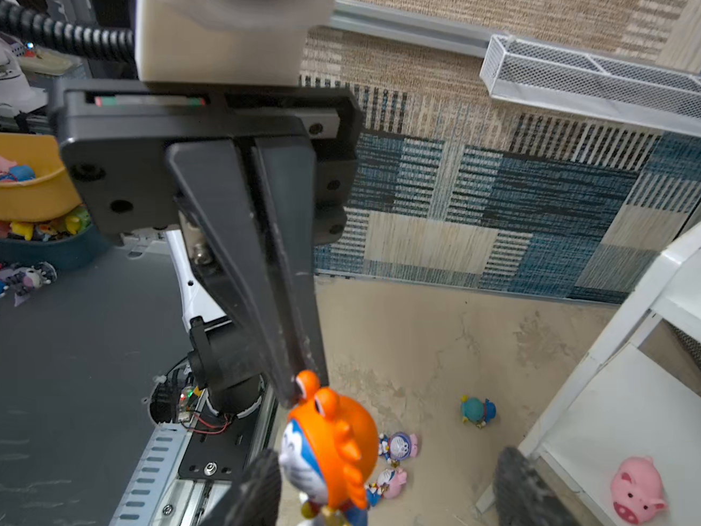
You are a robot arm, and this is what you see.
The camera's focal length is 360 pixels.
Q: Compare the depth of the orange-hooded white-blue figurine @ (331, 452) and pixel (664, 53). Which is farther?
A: pixel (664, 53)
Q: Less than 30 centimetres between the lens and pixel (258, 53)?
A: yes
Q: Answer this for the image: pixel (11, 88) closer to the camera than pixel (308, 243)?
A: no
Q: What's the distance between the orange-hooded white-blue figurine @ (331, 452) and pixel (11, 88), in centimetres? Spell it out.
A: one hundred thirty-three centimetres
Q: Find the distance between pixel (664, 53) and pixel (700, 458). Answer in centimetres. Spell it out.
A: fifty-one centimetres
